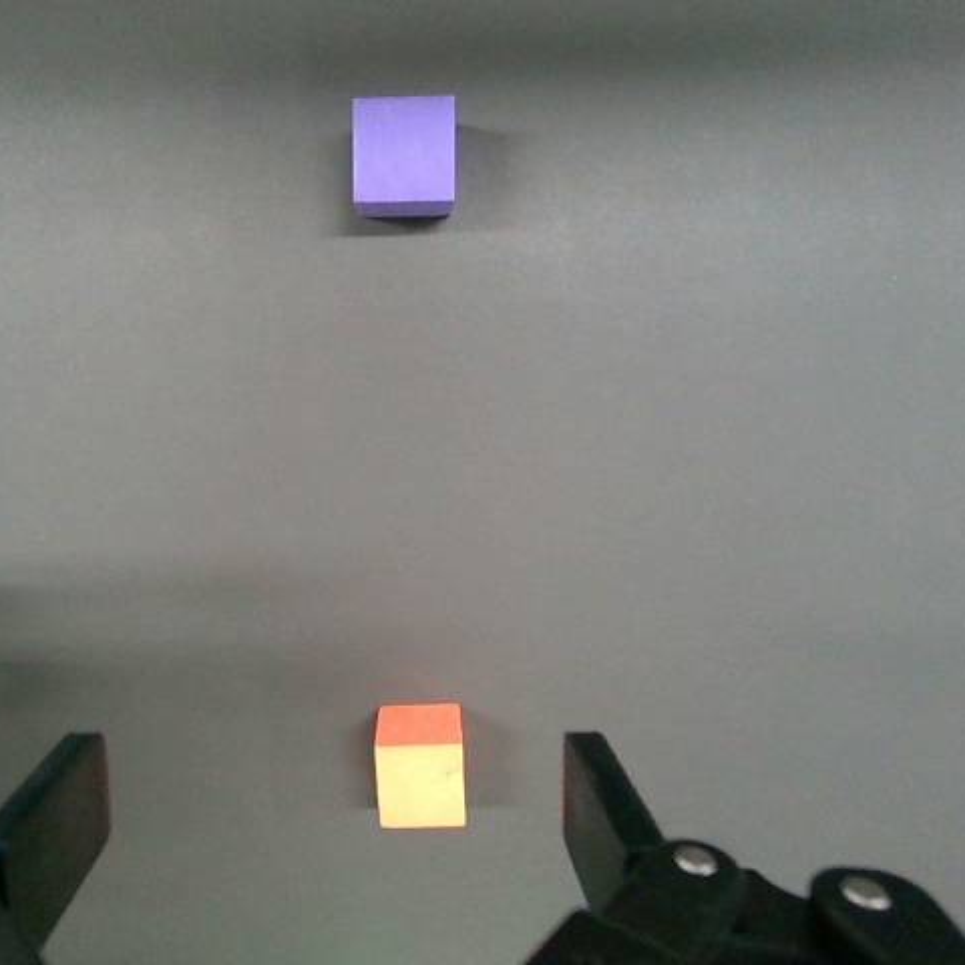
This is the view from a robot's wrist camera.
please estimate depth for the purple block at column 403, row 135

18.1 in.

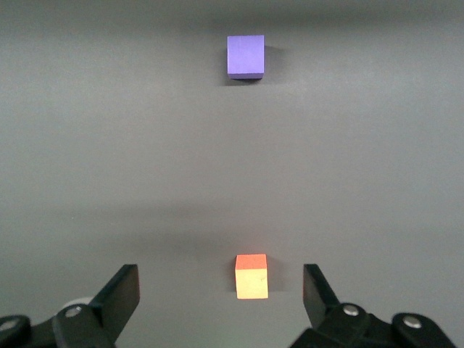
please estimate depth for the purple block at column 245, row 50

18.2 in.

